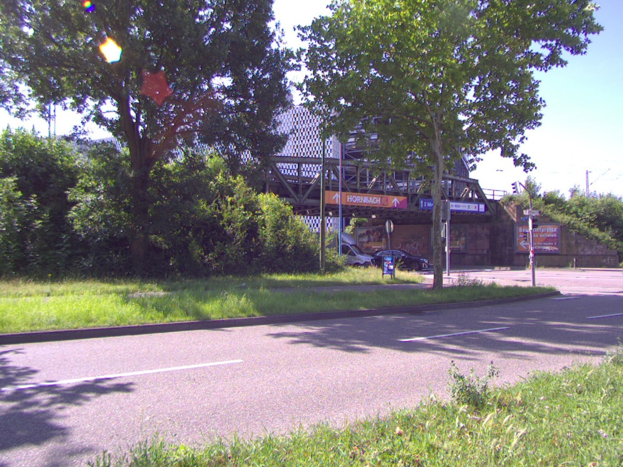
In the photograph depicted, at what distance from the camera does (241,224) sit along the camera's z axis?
2415cm

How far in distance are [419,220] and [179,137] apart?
110 feet

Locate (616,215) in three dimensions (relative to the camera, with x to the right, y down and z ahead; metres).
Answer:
(29.97, -1.70, 45.53)

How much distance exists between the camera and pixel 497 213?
155 feet

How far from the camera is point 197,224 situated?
2368 centimetres

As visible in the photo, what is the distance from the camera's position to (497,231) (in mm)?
46552

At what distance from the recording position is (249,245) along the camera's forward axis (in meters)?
22.8

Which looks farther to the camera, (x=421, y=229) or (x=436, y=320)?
(x=421, y=229)

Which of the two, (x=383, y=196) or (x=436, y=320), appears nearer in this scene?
(x=436, y=320)

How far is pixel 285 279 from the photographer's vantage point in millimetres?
18766

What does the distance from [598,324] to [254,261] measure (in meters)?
16.5

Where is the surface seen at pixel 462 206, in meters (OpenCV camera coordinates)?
(14.78, -2.53, 44.58)

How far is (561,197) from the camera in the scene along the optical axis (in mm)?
48672

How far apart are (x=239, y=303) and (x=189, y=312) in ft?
3.89

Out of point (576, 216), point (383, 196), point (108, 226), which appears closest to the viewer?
point (108, 226)

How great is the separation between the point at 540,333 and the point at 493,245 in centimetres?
4113

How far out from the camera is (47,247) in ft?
61.0

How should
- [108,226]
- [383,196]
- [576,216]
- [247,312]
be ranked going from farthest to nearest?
[576,216]
[383,196]
[108,226]
[247,312]

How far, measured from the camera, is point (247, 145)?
21.5 m

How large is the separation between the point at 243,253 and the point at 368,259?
12.5m

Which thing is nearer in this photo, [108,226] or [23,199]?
[108,226]

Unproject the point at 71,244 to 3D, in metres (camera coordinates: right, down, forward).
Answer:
(-11.13, 0.50, 19.81)

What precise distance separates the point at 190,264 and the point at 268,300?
1154 centimetres
